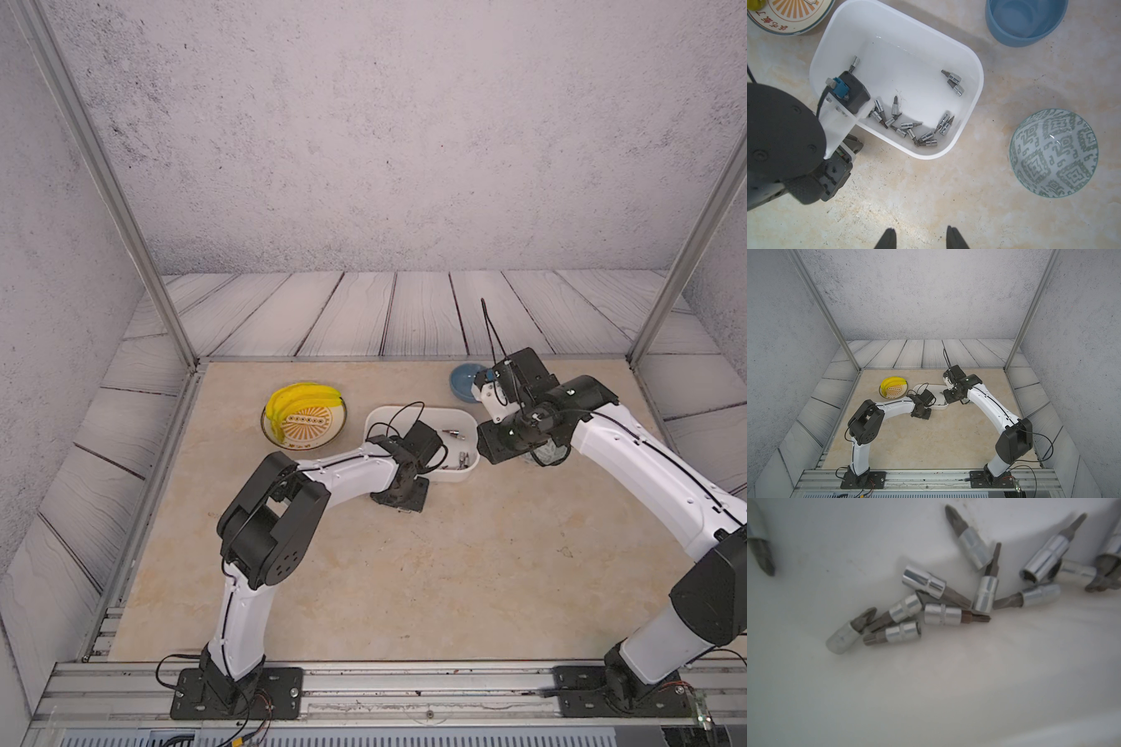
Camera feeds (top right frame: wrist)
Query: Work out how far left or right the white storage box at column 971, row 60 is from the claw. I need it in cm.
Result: 7.1 cm right.
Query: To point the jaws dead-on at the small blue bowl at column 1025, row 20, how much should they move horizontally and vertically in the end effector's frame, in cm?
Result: 18.0 cm right and 14.8 cm up.
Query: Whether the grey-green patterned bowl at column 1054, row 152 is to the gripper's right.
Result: Yes.
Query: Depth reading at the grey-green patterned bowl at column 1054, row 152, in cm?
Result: 25.4 cm.
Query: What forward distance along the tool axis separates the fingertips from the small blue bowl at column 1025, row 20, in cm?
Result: 26.8 cm.
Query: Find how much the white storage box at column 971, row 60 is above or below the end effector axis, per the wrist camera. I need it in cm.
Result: 8.8 cm up.
